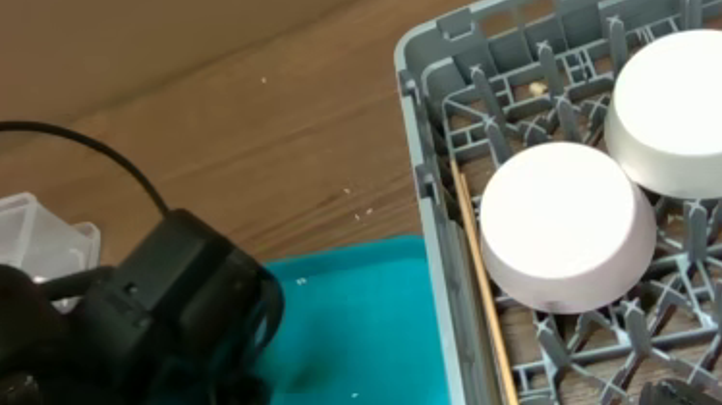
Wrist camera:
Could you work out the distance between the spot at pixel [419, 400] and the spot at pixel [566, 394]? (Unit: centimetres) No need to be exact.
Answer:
11 centimetres
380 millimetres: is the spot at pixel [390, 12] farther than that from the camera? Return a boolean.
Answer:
true
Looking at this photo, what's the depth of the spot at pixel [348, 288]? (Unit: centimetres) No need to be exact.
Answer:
56 centimetres
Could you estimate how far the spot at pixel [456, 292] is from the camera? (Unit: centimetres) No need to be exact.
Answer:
43 centimetres
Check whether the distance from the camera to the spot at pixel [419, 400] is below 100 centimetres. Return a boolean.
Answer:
true
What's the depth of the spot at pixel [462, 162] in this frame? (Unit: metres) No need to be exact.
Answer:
0.56 metres
